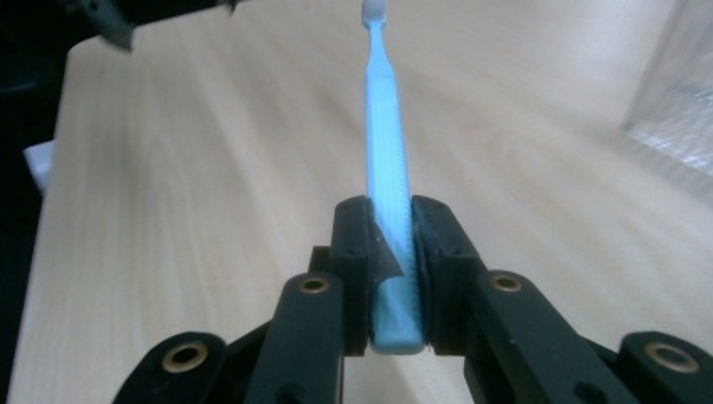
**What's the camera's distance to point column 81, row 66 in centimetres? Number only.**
34.2

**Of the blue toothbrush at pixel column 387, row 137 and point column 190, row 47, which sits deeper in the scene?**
point column 190, row 47

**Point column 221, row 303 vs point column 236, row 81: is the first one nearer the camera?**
Yes.

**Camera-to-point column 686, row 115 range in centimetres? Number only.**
17.9

